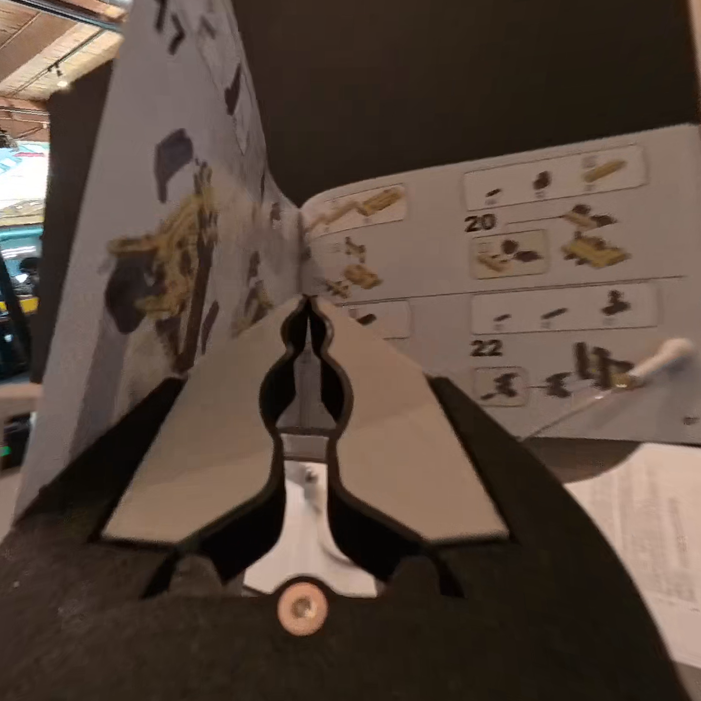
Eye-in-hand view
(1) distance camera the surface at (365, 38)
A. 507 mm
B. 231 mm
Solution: B.
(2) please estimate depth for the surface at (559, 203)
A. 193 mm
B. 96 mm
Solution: A.
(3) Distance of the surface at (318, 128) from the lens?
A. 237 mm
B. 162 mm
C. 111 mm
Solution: A.
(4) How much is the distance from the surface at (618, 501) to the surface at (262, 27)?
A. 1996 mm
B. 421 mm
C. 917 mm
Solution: B.
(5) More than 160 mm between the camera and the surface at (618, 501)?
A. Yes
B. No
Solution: A.
